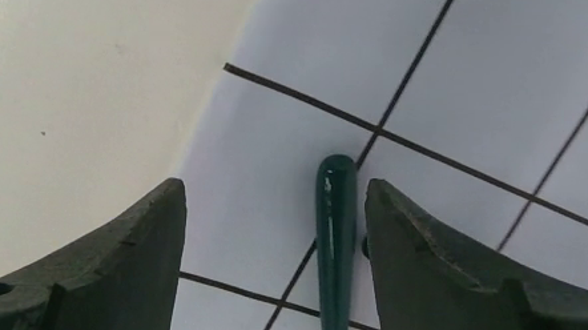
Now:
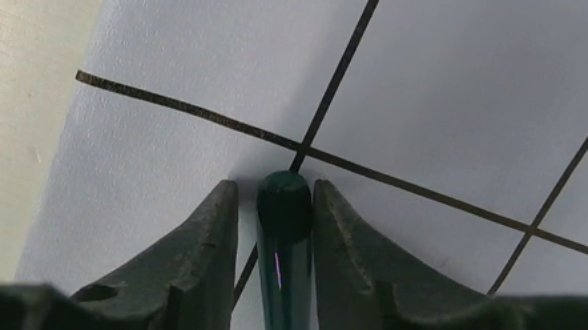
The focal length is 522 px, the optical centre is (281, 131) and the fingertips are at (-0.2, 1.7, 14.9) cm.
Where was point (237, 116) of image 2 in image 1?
[333, 103]
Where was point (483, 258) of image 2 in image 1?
[494, 217]
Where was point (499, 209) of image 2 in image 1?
[510, 181]
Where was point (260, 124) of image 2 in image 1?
[348, 110]
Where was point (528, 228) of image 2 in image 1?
[531, 196]
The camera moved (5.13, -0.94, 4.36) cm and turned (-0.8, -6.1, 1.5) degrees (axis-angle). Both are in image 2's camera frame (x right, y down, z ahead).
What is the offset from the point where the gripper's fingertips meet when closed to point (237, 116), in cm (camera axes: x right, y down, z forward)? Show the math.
Same point in image 1: (333, 103)
Lens distortion: small
Corrected for the turn = (333, 103) rotated by (0.8, 6.1, -1.5) degrees = (389, 93)
Disparity in x = 389 - 237 = 152 px
Pixels from centre = 389 - 281 = 108 px
Depth = (focal length * move right - pixels from centre * move ahead) / disparity = (522 * 5.13 - 108 * 4.36) / 152 = (2677.86 - 470.88) / 152 = 2206.98 / 152 = 14.5 cm
Right of the camera = (x - centre x) * depth / focal length = (237 - 281) * 14.5 / 522 = -1.2 cm
Down from the camera = (y - centre y) * depth / focal length = (116 - 131) * 14.5 / 522 = -0.4 cm
From the fingertips = (right, down, depth) - fingertips = (-1.2, -0.4, 14.5) - (-0.2, 1.7, 14.9) = (-1.0, -2.1, -0.4) cm
Is that point where the fingertips would close? maybe
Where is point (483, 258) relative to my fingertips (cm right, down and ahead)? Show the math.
Same point in image 1: (494, 217)
Lens distortion: small
Corrected for the turn = (494, 217) rotated by (0.8, 6.1, -1.5) degrees = (564, 207)
Disparity in x = 564 - 483 = 81 px
Pixels from centre = 564 - 281 = 283 px
Depth = (focal length * move right - pixels from centre * move ahead) / disparity = (522 * 5.13 - 283 * 4.36) / 81 = (2677.86 - 1233.88) / 81 = 1443.98 / 81 = 17.8 cm
Right of the camera = (x - centre x) * depth / focal length = (483 - 281) * 17.8 / 522 = 6.9 cm
Down from the camera = (y - centre y) * depth / focal length = (258 - 131) * 17.8 / 522 = 4.3 cm
From the fingertips = (right, down, depth) - fingertips = (6.9, 4.3, 17.8) - (-0.2, 1.7, 14.9) = (7.1, 2.6, 2.9) cm
Is that point where the fingertips would close? no
